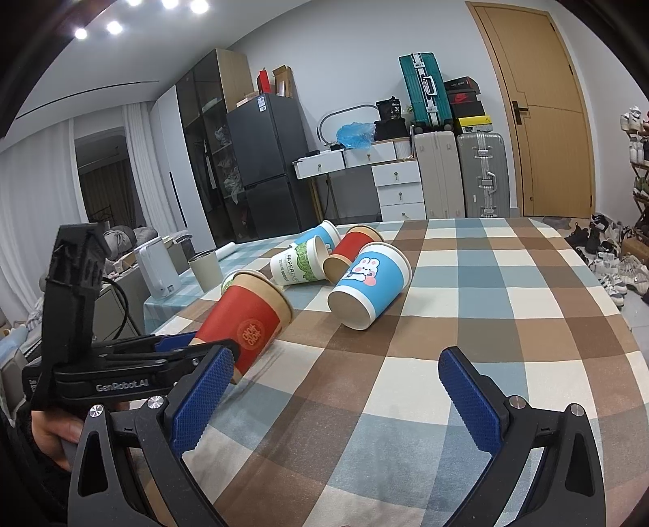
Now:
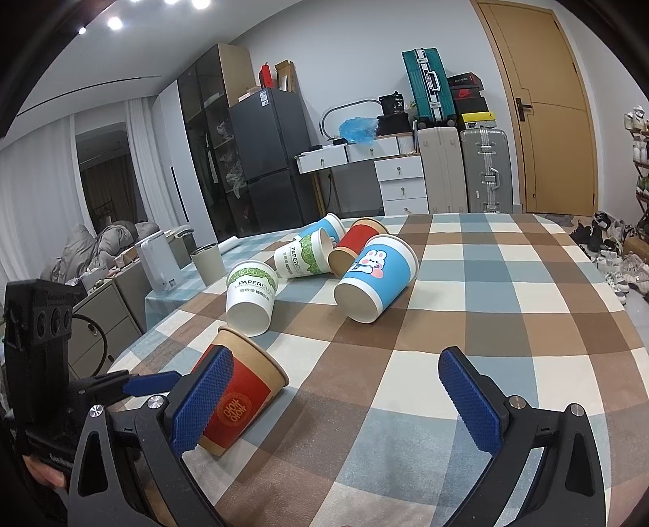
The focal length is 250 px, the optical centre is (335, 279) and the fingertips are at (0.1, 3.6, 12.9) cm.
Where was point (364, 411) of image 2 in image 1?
[355, 416]
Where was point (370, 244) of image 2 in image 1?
[364, 251]
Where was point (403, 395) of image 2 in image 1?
[394, 400]
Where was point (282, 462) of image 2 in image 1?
[276, 465]
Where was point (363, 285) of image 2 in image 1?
[356, 293]
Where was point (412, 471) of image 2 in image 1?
[400, 475]
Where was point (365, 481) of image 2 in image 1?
[354, 484]
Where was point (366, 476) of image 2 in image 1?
[355, 479]
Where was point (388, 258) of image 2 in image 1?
[381, 266]
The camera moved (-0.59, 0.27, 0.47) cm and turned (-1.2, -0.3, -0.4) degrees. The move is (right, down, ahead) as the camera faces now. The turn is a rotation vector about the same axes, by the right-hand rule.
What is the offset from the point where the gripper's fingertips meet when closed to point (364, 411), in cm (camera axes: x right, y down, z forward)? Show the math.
In image 1: (355, 416)
Lens distortion: too large to triangulate
Depth ~ 17.1 cm
Right of the camera ~ 2.2 cm
Down from the camera ~ 10.1 cm
From the fingertips = (right, down, depth) - fingertips = (2.2, 10.1, 17.1) - (0.1, 3.6, 12.9) = (2.1, 6.5, 4.2) cm
Between the fingers? no
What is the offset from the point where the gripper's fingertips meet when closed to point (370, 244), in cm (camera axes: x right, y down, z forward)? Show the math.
In image 1: (364, 251)
Lens distortion: small
With the camera's turn undone = (364, 251) rotated by (1.2, 0.3, 0.4) degrees = (366, 246)
Disparity in x = 366 - 370 = -4 px, too small to triangulate
Depth ~ 29.1 cm
Right of the camera ~ 4.2 cm
Down from the camera ~ -4.2 cm
From the fingertips = (right, down, depth) - fingertips = (4.2, -4.2, 29.1) - (0.1, 3.6, 12.9) = (4.1, -7.8, 16.2) cm
Between the fingers? no
